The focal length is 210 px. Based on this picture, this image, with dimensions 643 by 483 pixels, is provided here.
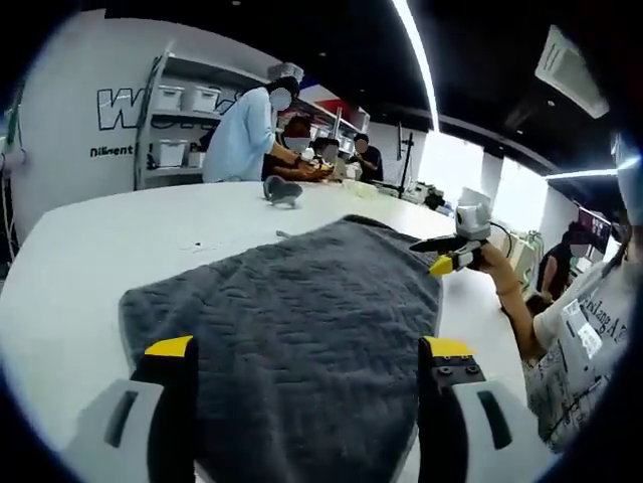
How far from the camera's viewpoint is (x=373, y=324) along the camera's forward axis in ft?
0.79

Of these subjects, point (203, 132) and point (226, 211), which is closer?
point (226, 211)

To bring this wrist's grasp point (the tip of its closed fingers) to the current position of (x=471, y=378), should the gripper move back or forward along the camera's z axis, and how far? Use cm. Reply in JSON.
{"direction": "back", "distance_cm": 6.9}

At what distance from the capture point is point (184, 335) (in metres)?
0.16

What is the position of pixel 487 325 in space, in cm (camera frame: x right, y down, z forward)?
(30.6, 14.5, 26.1)

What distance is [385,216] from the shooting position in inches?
35.27

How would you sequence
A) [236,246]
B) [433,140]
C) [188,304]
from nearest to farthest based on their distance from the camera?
[188,304]
[236,246]
[433,140]

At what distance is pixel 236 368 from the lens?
0.487ft

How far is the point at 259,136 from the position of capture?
1011 millimetres

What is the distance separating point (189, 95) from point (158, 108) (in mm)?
323

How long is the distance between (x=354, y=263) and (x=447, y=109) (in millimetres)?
5164

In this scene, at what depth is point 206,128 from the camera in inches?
83.20

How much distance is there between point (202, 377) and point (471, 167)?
245.26 inches

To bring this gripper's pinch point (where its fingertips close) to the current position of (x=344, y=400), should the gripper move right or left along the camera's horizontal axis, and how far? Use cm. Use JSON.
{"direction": "right", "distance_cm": 2.6}

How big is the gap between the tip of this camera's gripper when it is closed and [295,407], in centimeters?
7.8

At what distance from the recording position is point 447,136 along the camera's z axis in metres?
4.37

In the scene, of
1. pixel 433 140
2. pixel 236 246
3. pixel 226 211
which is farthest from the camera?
pixel 433 140

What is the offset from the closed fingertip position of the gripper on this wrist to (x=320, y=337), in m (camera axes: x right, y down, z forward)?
(0.008, 0.048, 0.083)

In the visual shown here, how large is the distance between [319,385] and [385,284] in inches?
8.71

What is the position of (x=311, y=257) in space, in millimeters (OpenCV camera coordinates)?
(-7, 24, 378)

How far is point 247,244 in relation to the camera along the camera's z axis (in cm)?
39.2

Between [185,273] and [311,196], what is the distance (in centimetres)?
78.0

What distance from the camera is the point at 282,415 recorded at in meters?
0.12

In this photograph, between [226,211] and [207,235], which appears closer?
[207,235]

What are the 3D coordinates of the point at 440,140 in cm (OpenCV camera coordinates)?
(338.9, -279.8, 451.7)

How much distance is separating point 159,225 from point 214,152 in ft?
2.81

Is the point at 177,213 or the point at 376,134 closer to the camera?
the point at 177,213
